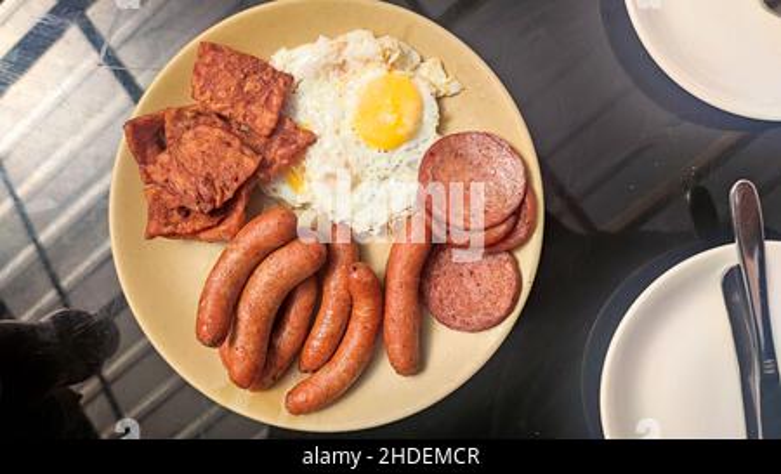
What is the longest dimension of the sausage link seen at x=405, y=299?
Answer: 91 mm
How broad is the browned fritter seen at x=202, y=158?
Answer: 64 mm
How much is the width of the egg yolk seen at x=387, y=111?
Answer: 39 mm
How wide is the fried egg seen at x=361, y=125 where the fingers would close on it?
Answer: 116 mm
